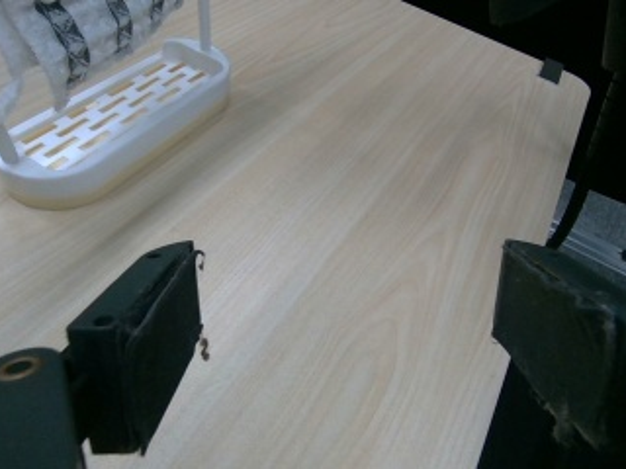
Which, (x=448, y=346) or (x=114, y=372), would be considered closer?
(x=114, y=372)

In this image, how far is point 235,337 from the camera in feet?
0.667

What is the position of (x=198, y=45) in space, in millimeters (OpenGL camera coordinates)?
(-84, 138, -311)

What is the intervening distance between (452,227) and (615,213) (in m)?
1.342

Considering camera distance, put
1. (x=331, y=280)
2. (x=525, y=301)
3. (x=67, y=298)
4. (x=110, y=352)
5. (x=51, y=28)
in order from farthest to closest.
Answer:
(x=331, y=280) → (x=67, y=298) → (x=51, y=28) → (x=525, y=301) → (x=110, y=352)

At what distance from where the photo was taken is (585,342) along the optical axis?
0.221 ft

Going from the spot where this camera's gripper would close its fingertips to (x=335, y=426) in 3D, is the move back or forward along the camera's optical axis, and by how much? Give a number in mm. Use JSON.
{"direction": "forward", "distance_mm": 72}

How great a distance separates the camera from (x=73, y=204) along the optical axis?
9.09 inches

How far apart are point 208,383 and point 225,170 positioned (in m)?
0.136

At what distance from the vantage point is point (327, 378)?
198mm

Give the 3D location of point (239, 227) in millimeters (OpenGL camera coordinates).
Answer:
(-42, 4, -245)

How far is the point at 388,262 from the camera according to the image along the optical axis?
0.247 m

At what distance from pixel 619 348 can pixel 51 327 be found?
0.210 meters

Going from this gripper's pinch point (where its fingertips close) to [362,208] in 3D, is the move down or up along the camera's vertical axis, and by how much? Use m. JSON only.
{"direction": "up", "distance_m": 0.024}

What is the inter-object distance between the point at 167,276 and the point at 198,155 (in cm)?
21.4

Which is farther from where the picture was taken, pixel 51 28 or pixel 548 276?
pixel 51 28

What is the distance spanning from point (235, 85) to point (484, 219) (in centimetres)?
21.2

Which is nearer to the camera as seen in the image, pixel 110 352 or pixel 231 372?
pixel 110 352

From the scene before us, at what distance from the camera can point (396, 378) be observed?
0.204 meters

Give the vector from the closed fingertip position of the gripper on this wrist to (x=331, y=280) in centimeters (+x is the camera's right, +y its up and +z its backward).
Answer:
(0.0, -1.8, -11.9)

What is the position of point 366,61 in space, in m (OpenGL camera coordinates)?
(0.049, 0.159, -0.389)

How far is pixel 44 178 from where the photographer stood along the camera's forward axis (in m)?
0.214

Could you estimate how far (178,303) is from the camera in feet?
0.260

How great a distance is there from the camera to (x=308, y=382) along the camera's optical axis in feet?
0.641

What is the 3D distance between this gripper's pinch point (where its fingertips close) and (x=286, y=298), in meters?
0.113

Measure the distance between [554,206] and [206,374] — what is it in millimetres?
265

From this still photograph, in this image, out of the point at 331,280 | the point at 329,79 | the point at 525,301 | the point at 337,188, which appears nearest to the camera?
the point at 525,301
